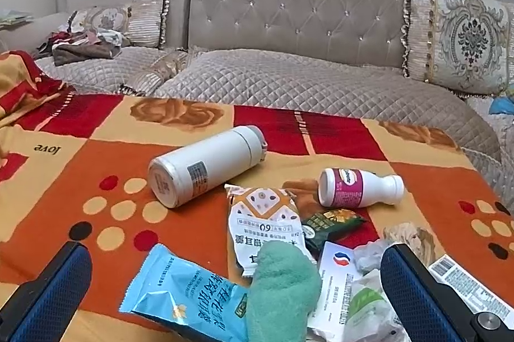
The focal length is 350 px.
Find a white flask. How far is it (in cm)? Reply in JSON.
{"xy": [342, 187], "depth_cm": 40.2}
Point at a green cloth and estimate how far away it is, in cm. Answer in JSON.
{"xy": [286, 286], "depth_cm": 25.9}
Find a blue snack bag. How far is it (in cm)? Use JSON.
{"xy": [171, 291], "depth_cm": 22.4}
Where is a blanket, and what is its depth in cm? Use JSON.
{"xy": [21, 167], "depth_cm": 46.8}
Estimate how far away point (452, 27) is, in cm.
130.9
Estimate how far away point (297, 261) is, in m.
0.28
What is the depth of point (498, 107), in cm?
123.1
